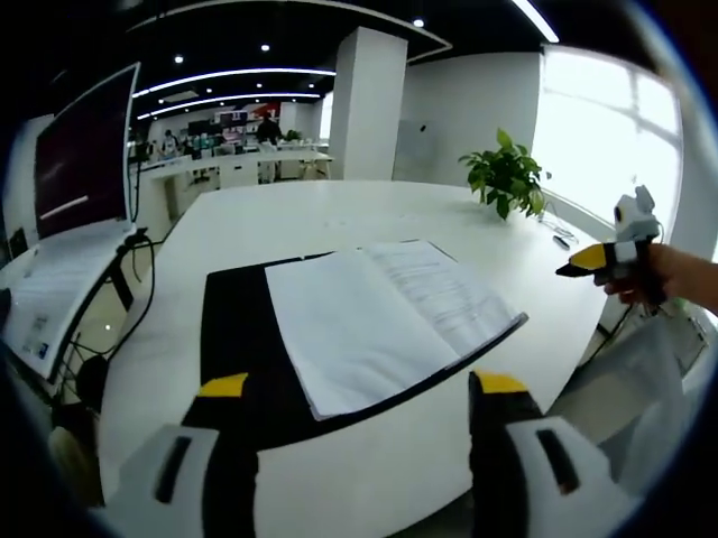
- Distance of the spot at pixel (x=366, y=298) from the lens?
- 35.1 cm
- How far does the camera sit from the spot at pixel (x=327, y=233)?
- 55.0 cm
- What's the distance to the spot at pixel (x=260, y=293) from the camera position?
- 34.4 cm
